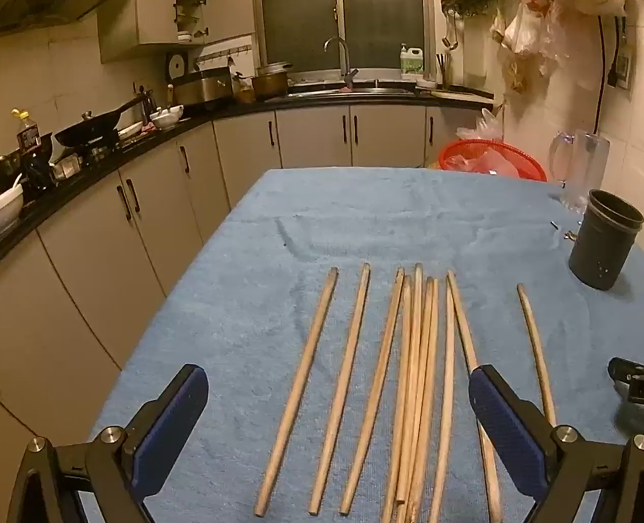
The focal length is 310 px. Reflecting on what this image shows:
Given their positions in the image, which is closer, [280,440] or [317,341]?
[280,440]

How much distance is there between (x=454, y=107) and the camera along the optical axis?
125.8cm

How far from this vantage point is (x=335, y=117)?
1395 mm

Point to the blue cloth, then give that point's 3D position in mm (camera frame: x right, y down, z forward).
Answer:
(250, 264), at (-80, 3, 346)

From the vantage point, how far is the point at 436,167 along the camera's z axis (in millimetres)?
835

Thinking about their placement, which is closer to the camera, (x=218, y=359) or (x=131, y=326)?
(x=218, y=359)

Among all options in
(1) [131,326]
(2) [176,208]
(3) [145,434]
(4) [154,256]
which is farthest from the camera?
(2) [176,208]

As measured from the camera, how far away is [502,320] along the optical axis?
0.248m

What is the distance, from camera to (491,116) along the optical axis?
3.415 ft

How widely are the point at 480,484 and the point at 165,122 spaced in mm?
1490

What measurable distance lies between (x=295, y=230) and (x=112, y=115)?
3.729 feet

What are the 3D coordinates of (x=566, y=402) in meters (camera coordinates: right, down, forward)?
(0.188, 0.107, 0.167)

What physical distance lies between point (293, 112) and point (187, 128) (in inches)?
20.14

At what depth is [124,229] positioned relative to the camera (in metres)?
0.917

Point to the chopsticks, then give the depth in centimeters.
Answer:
(413, 396), 19.5 centimeters

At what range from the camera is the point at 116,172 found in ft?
2.797

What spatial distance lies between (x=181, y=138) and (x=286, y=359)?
1.311 meters

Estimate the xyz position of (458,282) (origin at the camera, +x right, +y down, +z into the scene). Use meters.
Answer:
(0.139, 0.021, 0.296)

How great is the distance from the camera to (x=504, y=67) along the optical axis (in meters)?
0.895
